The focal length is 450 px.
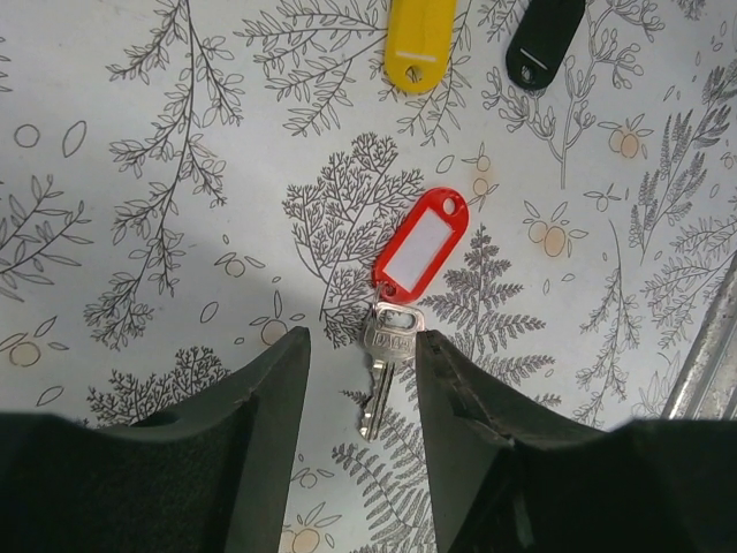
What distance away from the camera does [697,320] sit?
22.7 cm

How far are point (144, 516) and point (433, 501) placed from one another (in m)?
0.090

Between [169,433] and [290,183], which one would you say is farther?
[290,183]

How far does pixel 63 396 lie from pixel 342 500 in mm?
102

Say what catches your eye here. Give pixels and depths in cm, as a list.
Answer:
- small silver key (382,366): 16.8 cm
- white insert (420,244): 16.8 cm
- black plastic tag (544,39): 17.3 cm
- yellow plastic tag (420,39): 15.3 cm

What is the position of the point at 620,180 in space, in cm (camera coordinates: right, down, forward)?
(11.1, -4.6, 19.9)

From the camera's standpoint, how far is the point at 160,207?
5.42 inches

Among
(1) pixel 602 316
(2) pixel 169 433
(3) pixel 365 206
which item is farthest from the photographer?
(1) pixel 602 316

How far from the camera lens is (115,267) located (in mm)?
135

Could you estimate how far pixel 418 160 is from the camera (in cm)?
16.5

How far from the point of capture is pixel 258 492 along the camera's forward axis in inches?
3.43

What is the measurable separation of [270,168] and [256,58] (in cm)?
3.5

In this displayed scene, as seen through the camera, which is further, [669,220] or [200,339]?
[669,220]

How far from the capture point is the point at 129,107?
0.132m

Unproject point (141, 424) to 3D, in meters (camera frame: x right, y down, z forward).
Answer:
(-0.037, 0.023, 0.071)

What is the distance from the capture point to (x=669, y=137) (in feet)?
0.676

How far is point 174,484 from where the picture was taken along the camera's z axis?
5.2 cm

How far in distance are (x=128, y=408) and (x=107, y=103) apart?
93mm
